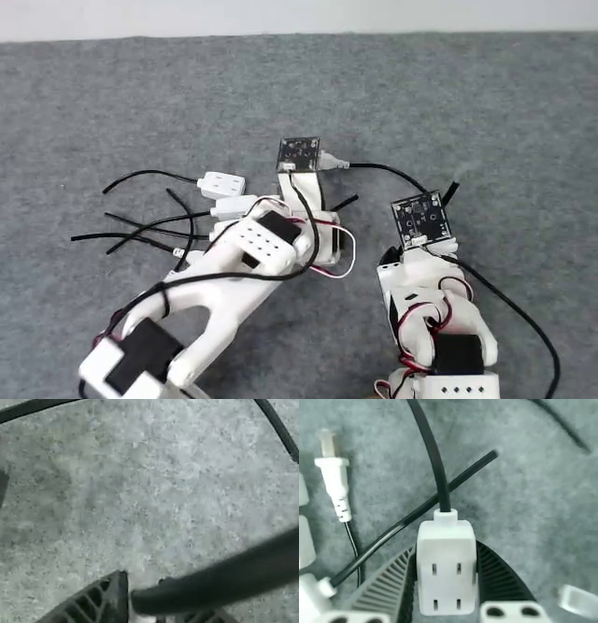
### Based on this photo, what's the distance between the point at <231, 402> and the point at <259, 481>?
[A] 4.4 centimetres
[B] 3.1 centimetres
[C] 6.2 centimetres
A

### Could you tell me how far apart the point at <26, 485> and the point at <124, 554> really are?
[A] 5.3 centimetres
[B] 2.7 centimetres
A

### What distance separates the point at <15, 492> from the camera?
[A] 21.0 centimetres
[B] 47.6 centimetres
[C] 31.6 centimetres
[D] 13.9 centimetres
A

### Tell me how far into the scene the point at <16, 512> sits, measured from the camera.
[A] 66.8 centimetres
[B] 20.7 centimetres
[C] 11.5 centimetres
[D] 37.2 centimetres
B

